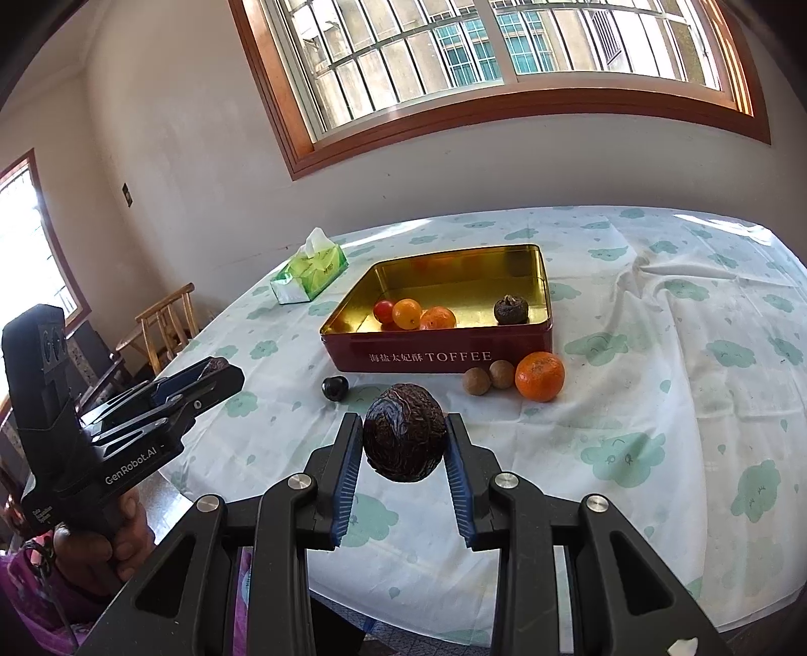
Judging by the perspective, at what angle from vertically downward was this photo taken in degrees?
58
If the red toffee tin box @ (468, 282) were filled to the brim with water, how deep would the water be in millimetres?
47
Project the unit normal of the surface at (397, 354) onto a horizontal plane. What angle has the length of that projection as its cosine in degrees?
0
